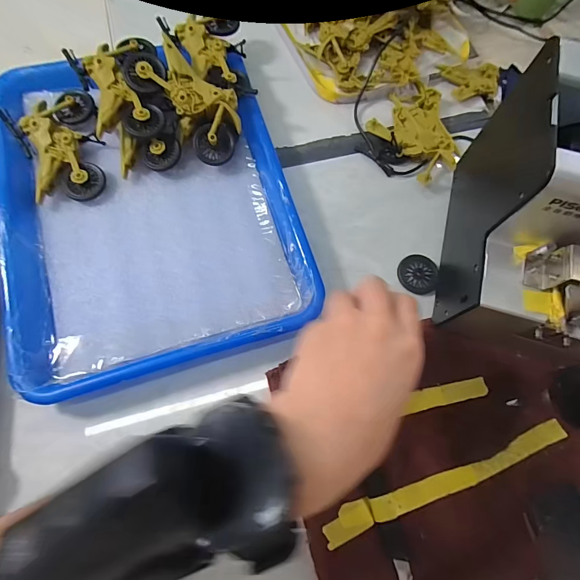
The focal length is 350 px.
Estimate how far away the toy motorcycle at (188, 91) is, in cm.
33.1
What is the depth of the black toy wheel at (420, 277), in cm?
33.0
